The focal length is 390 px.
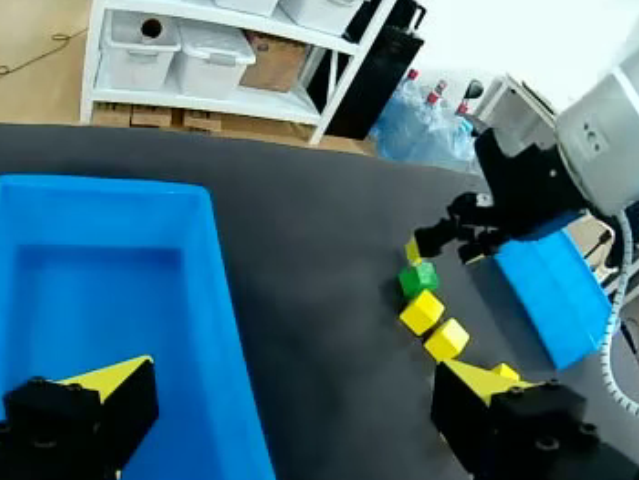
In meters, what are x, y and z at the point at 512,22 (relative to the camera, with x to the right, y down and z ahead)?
(1.335, -1.441, 2.064)

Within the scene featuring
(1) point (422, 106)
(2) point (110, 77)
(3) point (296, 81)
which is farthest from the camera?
(1) point (422, 106)

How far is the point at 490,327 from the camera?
45.1 centimetres

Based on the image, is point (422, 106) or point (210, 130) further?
point (422, 106)

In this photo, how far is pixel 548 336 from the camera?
468 mm

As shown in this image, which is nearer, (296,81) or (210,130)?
(210,130)

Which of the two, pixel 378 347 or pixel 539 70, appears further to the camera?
pixel 539 70

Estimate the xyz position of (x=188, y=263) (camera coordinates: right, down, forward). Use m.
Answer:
(-0.104, 0.020, 0.295)

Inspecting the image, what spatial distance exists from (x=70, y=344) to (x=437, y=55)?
2442 millimetres

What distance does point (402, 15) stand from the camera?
1.605m

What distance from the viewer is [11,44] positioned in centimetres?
131.7

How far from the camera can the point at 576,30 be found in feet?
7.178

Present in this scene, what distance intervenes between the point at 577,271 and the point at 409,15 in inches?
61.15

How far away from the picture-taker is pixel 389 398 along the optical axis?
32.3 centimetres

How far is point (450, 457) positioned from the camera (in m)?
0.307

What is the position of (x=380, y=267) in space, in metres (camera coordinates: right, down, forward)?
(0.069, 0.031, 0.429)

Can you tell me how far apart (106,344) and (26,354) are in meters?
0.063

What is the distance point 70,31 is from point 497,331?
2.343 metres

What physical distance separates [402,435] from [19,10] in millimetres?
2769

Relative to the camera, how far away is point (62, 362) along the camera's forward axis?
215 millimetres

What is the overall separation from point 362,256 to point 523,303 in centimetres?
27.8

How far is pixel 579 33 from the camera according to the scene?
2.222m

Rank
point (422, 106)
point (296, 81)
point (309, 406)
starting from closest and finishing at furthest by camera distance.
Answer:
point (309, 406) → point (296, 81) → point (422, 106)
